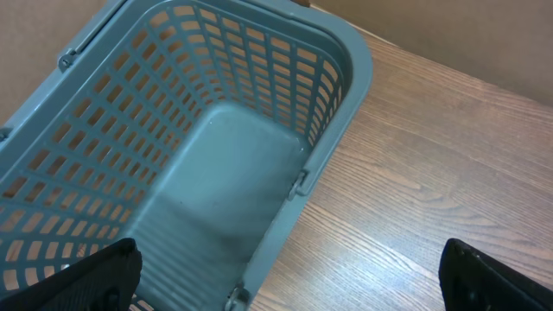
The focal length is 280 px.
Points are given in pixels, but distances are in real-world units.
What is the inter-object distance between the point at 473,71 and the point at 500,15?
0.127 m

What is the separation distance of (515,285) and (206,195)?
435 mm

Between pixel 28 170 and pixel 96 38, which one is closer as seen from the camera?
pixel 96 38

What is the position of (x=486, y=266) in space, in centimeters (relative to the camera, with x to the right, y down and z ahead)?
(5.4, 2.8, 7.2)

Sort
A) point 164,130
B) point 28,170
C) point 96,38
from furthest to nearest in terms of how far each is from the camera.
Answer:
point 164,130, point 28,170, point 96,38

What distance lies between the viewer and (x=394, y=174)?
0.499m

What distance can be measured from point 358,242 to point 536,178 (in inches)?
12.73

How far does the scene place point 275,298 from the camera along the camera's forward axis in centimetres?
45.4

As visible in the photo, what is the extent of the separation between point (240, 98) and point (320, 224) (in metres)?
0.254

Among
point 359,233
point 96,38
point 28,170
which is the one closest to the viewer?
point 96,38

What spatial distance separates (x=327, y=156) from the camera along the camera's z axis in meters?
0.195

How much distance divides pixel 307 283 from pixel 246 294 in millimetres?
321

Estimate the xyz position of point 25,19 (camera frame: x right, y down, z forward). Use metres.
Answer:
(-0.268, -0.145, 0.295)

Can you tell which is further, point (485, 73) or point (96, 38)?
point (485, 73)

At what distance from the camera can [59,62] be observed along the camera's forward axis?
222 millimetres

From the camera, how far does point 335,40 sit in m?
0.233

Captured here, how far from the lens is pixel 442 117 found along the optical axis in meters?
0.524

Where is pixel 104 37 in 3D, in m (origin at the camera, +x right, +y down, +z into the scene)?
(-0.144, -0.099, 0.231)

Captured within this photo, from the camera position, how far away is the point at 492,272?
0.070m

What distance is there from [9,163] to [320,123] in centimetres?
32.4

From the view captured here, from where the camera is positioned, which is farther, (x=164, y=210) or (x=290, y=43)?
(x=164, y=210)

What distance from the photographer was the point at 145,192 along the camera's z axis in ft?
1.491

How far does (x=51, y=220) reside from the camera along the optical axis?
0.333 m
